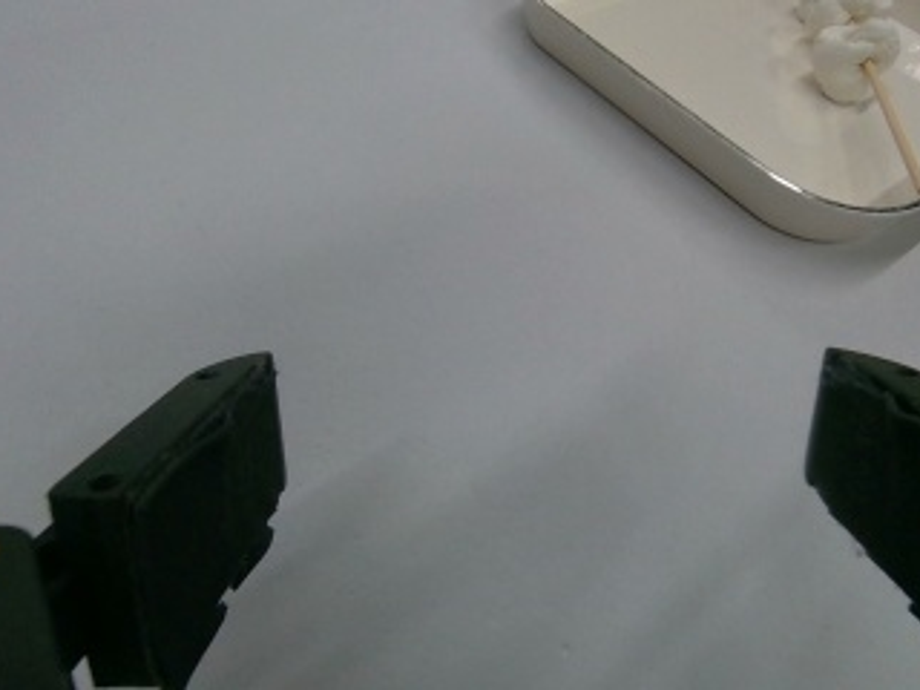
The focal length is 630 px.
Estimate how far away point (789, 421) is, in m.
0.141
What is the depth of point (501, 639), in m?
0.110
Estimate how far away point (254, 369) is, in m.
0.084
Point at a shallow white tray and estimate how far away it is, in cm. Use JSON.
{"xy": [697, 64], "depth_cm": 21.3}
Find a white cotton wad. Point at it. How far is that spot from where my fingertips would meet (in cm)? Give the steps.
Where the fingertips would meet: pixel (533, 386), depth ≈ 11.4 cm
White cotton wad: pixel (855, 44), depth ≈ 21.0 cm
Ahead = object depth - fingertip depth = 21.0 - 11.4 = 9.6 cm
Right of the fingertips ≈ 11.8 cm
Down from the fingertips ≈ -11.0 cm
Distance = √(ahead² + right² + down²) = √(9.6² + 11.8² + (-11.0)²) = 18.8 cm
